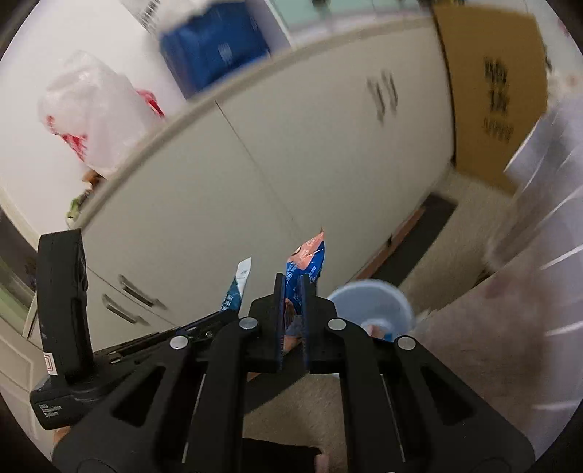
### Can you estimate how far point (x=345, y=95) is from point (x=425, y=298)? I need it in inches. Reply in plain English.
My estimate is 26.9 inches.

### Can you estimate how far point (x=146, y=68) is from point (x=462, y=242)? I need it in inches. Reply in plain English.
My estimate is 51.9 inches.

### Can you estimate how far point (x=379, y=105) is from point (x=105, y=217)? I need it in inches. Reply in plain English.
My estimate is 25.9 inches.

